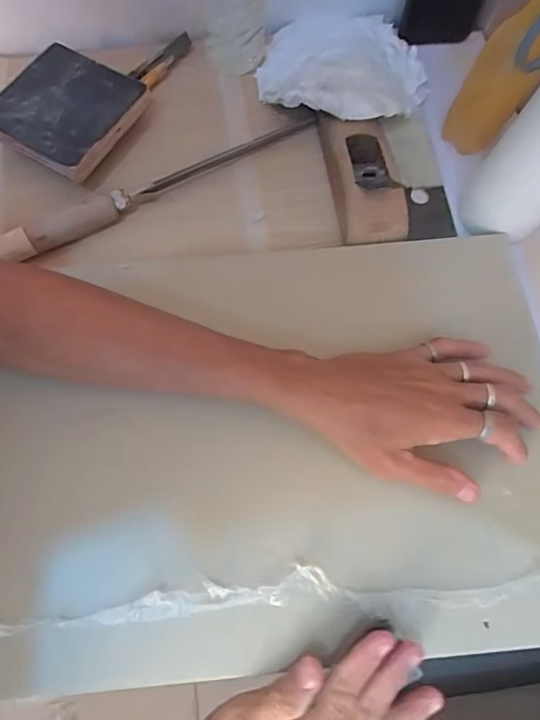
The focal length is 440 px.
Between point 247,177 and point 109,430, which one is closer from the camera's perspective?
point 109,430

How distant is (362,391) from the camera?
310 mm

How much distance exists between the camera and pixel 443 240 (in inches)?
15.80

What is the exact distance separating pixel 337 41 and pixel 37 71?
31.8 centimetres

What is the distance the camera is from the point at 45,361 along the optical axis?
0.30m

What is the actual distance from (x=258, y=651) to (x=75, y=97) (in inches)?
19.53

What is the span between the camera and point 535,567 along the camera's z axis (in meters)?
0.32

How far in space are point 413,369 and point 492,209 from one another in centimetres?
17.9

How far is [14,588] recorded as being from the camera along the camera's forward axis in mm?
299

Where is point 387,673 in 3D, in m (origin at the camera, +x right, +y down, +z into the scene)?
(0.070, 0.190, 0.282)

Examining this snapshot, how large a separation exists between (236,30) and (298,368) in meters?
0.39

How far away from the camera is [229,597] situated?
0.988 feet

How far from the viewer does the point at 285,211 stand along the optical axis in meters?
0.43

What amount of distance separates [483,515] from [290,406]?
0.16 m

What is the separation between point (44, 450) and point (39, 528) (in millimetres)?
56

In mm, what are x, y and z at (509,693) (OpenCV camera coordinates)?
(528, 742, 1055)

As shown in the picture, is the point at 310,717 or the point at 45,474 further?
the point at 45,474

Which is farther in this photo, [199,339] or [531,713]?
[531,713]

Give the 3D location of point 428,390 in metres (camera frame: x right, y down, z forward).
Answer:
(0.108, 0.020, 0.315)

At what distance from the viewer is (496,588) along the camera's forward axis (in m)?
0.32

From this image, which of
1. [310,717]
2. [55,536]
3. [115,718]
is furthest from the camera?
[115,718]

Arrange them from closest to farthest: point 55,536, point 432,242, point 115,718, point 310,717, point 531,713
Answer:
1. point 310,717
2. point 55,536
3. point 432,242
4. point 531,713
5. point 115,718

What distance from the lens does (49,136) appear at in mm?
387
